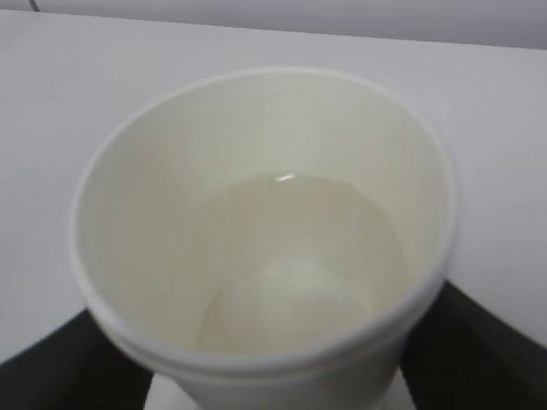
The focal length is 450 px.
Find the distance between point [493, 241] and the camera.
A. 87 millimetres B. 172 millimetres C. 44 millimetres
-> B
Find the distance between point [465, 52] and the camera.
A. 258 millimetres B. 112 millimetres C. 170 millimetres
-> A
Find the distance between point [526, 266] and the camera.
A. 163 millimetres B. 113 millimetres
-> A
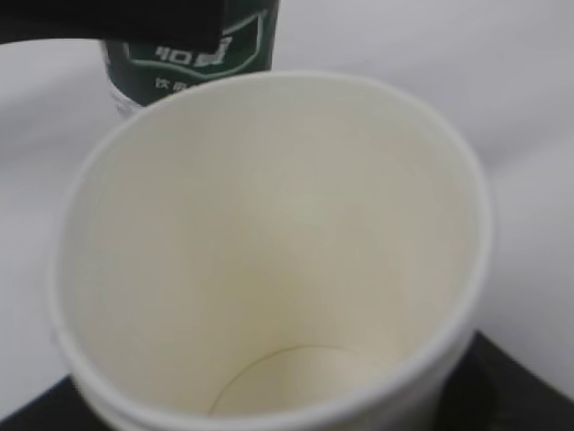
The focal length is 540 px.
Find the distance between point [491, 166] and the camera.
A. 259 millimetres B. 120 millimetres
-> A
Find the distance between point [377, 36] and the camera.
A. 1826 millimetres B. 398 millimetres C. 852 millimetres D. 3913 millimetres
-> B
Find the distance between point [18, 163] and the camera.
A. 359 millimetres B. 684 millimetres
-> A
